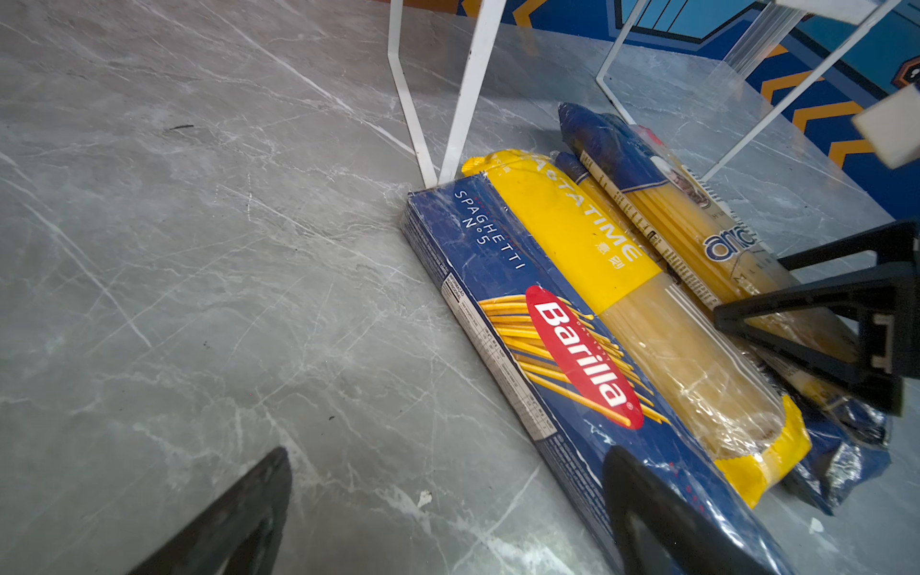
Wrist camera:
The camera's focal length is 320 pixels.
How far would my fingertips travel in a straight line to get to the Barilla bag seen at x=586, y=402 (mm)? 97
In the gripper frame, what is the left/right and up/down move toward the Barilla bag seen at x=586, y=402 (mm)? 68 right; 37 down
